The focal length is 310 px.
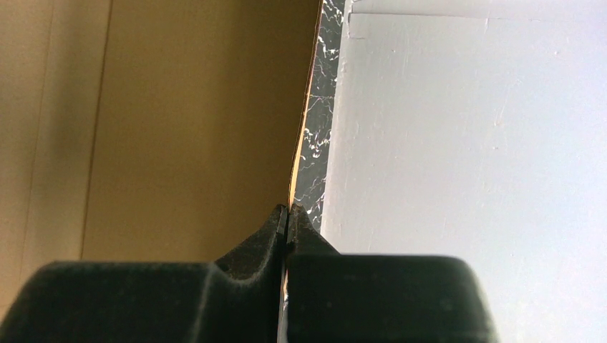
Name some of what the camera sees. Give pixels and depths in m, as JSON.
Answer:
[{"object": "cardboard", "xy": [179, 107], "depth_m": 0.175}]

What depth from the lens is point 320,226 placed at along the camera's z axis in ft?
2.177

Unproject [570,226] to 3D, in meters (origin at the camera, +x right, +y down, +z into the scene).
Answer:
(0.441, 0.085, 0.507)

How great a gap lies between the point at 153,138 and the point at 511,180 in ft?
1.851

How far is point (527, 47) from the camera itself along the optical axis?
483 mm

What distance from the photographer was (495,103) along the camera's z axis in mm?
514

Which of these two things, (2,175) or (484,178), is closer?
(2,175)

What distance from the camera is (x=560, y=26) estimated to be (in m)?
0.463

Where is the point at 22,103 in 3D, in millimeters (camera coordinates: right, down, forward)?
(-142, -36, 155)

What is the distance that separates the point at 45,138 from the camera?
166mm

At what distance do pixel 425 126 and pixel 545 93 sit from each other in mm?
183

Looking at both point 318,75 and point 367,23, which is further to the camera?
point 367,23

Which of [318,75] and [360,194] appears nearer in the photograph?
[318,75]

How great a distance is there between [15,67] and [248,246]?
157 millimetres

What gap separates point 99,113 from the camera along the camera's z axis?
0.601 ft

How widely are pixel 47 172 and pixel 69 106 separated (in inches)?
1.53

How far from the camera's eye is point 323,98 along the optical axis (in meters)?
0.538

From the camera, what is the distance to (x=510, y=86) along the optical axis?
502 mm
